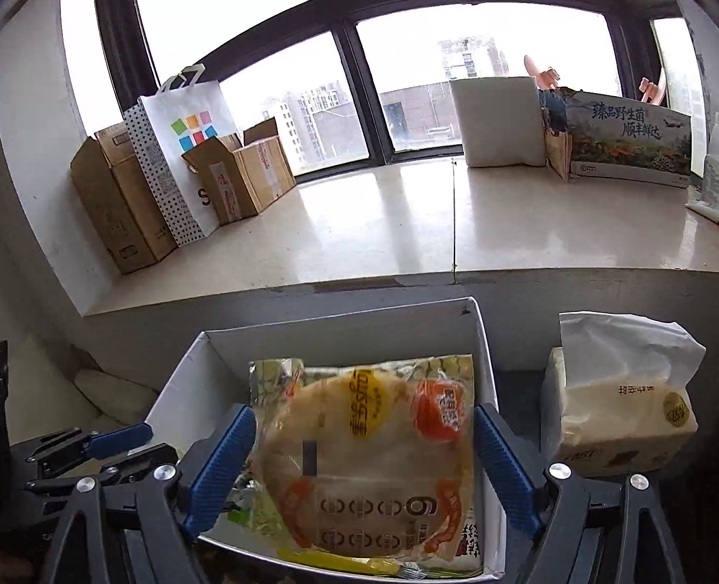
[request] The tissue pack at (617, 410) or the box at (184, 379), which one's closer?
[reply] the tissue pack
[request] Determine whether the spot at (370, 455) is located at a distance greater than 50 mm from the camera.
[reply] yes
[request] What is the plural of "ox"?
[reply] The plural of "ox" is "oxen".
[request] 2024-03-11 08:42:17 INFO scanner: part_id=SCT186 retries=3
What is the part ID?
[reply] It's SCT186.
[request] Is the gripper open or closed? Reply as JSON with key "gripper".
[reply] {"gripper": "open"}
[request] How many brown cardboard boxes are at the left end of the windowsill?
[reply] There are two brown cardboard boxes there.
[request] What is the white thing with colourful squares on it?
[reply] It is a paper shopping bag.
